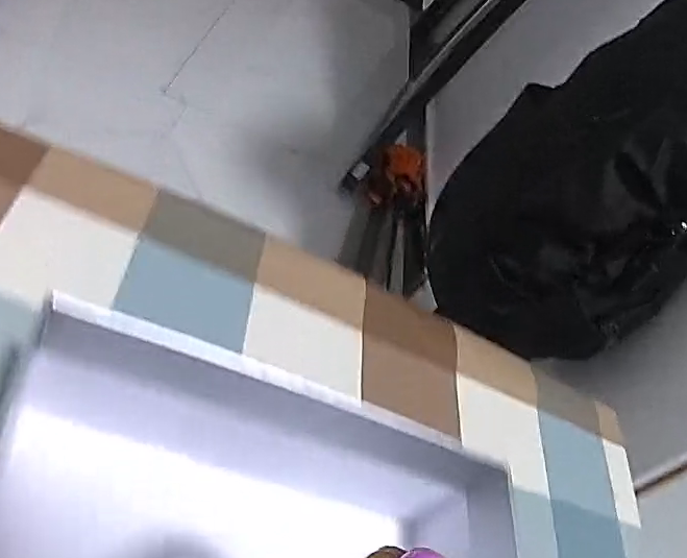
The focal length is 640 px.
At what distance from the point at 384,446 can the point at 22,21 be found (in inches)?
48.01

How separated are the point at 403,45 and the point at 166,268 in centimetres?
188.6

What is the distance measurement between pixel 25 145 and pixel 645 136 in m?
0.437

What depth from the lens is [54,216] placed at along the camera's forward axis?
0.280 meters

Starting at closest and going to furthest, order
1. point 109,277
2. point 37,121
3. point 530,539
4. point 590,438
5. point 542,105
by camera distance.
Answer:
1. point 109,277
2. point 530,539
3. point 590,438
4. point 542,105
5. point 37,121

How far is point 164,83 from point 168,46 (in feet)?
0.495

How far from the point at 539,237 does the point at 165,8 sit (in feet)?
3.845

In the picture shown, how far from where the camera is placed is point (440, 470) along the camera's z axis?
23.8cm

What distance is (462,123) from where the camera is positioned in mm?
1253

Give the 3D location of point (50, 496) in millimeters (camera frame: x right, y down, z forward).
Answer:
(-103, 69, 197)

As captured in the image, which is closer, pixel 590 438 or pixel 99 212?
pixel 99 212

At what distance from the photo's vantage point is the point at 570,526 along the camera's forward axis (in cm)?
32.9

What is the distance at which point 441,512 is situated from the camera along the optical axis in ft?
0.838

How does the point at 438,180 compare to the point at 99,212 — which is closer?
the point at 99,212

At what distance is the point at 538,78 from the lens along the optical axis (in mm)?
1062

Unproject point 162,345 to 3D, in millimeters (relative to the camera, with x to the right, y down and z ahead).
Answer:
(-55, 19, 192)

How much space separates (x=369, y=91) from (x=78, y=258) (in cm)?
143.3

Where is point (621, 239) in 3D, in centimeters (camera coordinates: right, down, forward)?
(22.9, -4.3, 50.5)

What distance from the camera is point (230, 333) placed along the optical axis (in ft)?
0.961

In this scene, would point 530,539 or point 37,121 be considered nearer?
point 530,539

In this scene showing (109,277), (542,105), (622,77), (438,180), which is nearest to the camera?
(109,277)

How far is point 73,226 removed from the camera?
0.281 m

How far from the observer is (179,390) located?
0.208 meters
